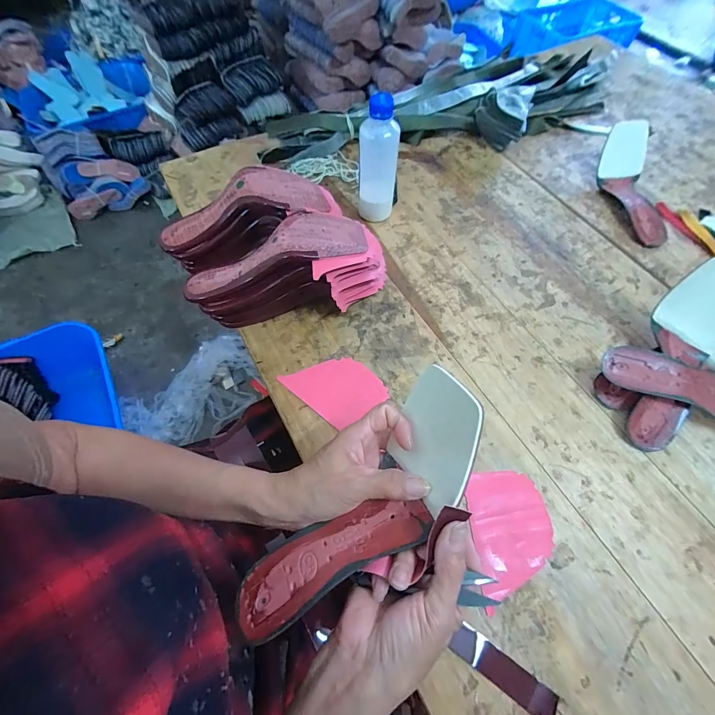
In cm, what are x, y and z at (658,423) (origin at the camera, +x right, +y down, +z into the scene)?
(37.1, 8.2, 42.0)

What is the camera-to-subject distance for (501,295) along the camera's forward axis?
52.3cm

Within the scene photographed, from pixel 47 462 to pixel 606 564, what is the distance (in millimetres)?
522

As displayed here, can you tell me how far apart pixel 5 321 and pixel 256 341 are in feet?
4.569

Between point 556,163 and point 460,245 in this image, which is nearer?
point 460,245

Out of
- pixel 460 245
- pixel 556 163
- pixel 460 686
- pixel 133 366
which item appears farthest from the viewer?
pixel 133 366

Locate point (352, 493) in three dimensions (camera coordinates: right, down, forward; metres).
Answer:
(-0.003, 0.103, 0.259)

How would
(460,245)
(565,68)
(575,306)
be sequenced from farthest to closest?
(565,68) → (460,245) → (575,306)

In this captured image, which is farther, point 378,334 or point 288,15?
point 288,15

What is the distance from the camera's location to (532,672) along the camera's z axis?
1.036 ft

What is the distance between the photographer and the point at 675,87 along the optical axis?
32.77 inches

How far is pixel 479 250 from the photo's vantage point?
1.852 feet

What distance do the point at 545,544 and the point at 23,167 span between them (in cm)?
226.2

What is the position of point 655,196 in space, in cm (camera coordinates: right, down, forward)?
(56.1, -30.3, 64.2)

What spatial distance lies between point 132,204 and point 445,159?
1432 mm

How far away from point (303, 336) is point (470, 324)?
24.1cm

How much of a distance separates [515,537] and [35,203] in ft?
6.969

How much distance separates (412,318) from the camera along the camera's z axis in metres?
0.498

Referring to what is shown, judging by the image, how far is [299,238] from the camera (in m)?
0.405

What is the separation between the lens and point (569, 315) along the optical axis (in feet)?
1.672

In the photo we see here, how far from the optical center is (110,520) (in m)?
0.210

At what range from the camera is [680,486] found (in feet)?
1.312

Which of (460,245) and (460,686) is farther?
(460,245)
